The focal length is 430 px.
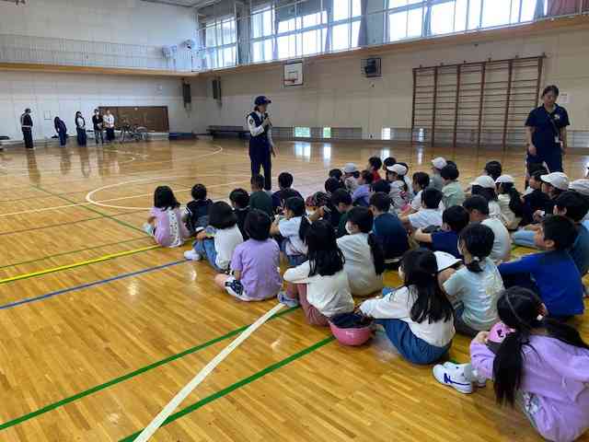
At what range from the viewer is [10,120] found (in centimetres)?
1791

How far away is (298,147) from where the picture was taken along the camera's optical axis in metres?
15.8

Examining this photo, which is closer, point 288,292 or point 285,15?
point 288,292

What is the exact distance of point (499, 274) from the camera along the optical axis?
2.51 m

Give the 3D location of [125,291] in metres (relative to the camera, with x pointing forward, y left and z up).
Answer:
(3.51, 1.37, -0.57)

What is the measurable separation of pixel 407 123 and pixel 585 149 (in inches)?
217

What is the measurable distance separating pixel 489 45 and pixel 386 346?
13.3 meters

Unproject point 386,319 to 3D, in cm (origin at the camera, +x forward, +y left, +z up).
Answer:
(244, -52, -56)

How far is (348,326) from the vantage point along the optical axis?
2.60 metres

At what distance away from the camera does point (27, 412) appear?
2.09 meters

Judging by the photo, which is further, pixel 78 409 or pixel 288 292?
pixel 288 292

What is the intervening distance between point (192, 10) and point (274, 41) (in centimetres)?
626

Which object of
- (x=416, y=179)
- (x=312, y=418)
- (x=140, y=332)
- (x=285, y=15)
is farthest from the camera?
(x=285, y=15)

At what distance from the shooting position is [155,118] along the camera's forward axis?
22.4 meters

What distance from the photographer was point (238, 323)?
2922 mm

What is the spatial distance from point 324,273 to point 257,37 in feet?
64.8

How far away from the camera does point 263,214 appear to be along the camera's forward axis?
3.09 meters

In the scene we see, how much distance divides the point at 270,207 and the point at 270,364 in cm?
240

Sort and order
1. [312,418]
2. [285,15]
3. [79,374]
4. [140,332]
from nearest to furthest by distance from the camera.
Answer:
1. [312,418]
2. [79,374]
3. [140,332]
4. [285,15]

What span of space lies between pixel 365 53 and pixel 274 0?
6058 millimetres

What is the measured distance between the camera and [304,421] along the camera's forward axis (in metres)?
2.00

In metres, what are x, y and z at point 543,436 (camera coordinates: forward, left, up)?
(1.82, -1.04, -0.91)

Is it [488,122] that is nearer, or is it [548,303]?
[548,303]
